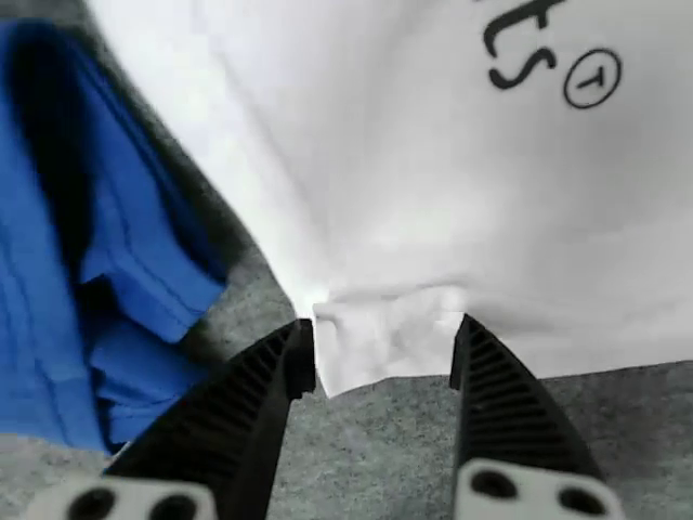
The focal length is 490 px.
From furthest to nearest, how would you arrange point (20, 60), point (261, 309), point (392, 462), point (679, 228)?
point (392, 462), point (261, 309), point (679, 228), point (20, 60)

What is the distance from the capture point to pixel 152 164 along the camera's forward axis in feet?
0.376

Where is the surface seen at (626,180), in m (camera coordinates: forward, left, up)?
(0.116, -0.069, 0.017)

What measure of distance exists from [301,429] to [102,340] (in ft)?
0.266

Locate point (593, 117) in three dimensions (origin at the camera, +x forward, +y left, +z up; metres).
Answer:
(0.111, -0.058, 0.030)

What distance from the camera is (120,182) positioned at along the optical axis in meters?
0.114

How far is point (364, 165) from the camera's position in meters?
0.118

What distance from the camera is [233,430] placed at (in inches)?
3.53

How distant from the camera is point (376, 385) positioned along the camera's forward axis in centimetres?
16.9

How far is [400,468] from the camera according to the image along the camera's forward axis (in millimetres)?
195

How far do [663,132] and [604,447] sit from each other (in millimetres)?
118

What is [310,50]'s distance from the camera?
0.346 ft

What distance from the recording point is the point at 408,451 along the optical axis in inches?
7.49

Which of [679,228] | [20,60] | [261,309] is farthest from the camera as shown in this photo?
[261,309]

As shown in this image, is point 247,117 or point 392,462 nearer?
point 247,117

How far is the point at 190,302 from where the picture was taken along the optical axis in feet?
0.410

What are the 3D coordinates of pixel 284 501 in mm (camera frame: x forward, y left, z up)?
(203, 20, -101)

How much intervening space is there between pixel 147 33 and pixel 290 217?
5.2 centimetres

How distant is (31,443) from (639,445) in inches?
8.59

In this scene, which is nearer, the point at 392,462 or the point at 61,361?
the point at 61,361

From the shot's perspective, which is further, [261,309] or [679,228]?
[261,309]

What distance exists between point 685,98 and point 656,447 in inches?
5.17
